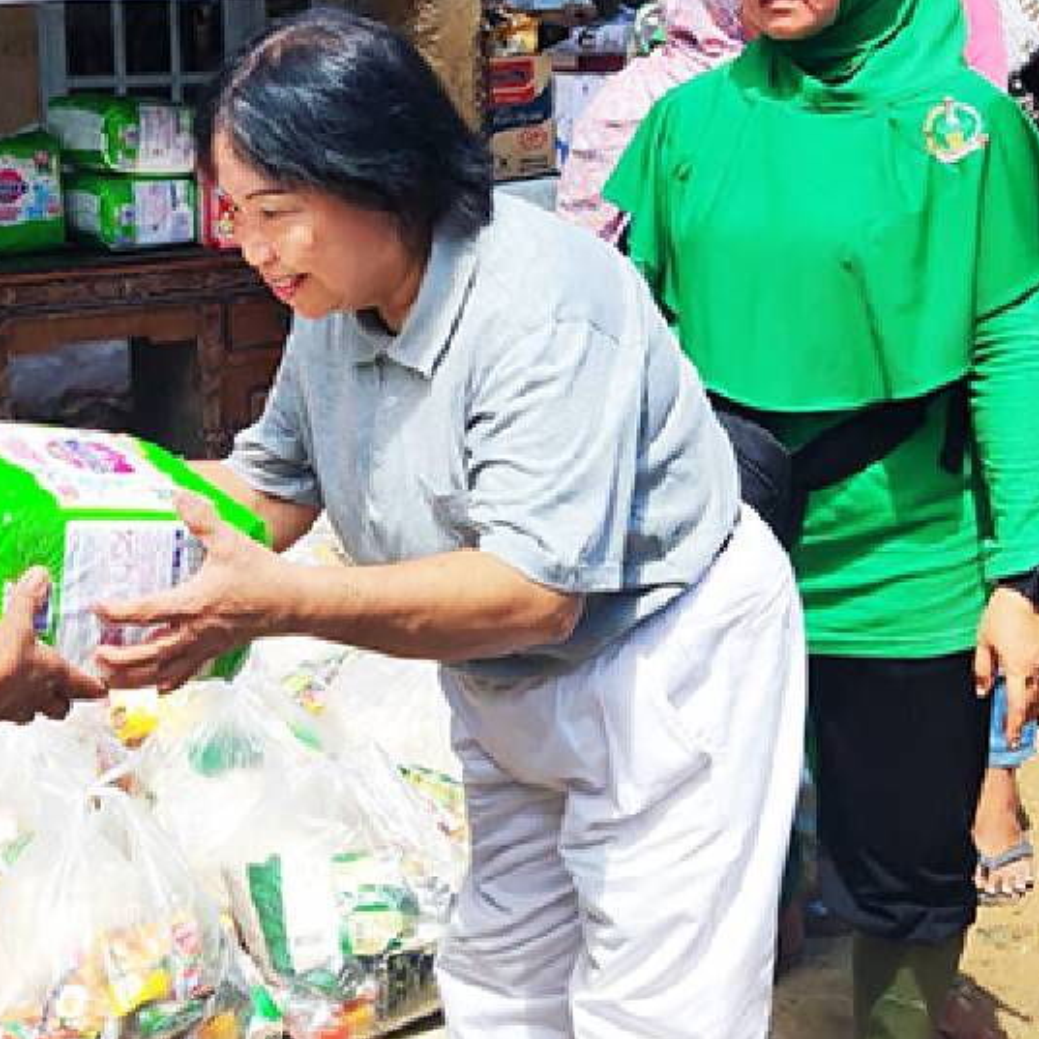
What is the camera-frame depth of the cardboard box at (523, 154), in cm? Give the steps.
Edges: (491, 157), (556, 147)
Actual size across the line of sight ≈ 20.4 cm
Apparent size = √((556 − 491)² + (157 − 147)²) = 66 px
Focal length ≈ 1830 px
Distance from the camera = focal length × actual size ÷ apparent size = 1830 × 20.4 ÷ 66 = 565.6 cm
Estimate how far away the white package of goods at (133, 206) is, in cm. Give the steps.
Edges: (65, 208), (201, 215)
Actual size across the line of sight ≈ 37.3 cm
Apparent size = √((201 − 65)² + (215 − 208)²) = 136 px
Distance from the camera = focal length × actual size ÷ apparent size = 1830 × 37.3 ÷ 136 = 501.9 cm
